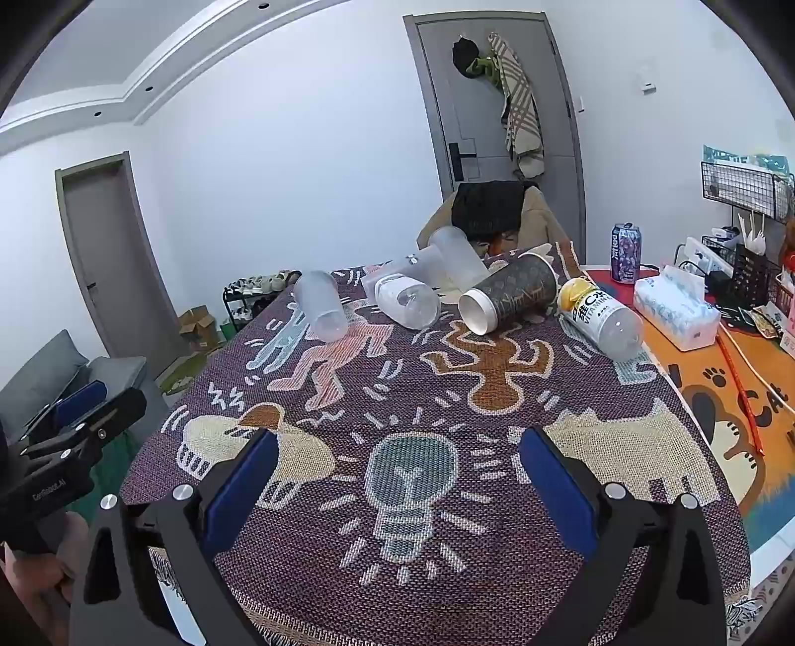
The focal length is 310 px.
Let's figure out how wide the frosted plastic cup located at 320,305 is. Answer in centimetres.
I'd put it at 6.6 centimetres.
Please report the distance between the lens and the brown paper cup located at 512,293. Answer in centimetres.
38.0 centimetres.
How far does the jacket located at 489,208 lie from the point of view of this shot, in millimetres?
Maybe 982 millimetres.
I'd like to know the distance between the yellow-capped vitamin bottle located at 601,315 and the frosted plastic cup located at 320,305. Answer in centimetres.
They're about 40.2 centimetres apart.
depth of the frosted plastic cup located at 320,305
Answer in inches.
Around 18.7 inches.
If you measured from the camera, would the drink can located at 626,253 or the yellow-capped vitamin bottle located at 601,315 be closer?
The yellow-capped vitamin bottle is in front.
